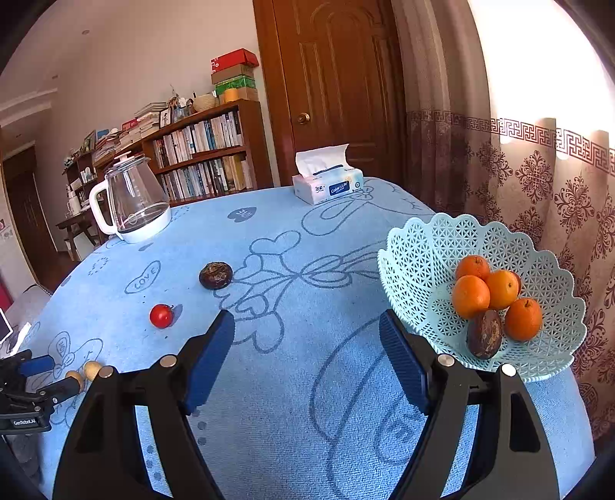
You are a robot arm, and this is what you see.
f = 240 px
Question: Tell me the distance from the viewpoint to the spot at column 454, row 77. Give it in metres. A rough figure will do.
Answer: 0.59 m

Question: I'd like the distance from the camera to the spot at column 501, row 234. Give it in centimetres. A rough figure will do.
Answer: 21 cm

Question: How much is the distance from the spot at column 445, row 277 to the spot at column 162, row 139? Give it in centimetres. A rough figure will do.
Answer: 173 cm

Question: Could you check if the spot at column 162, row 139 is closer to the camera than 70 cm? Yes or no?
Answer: No

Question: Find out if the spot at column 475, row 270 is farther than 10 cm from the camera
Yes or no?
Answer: Yes

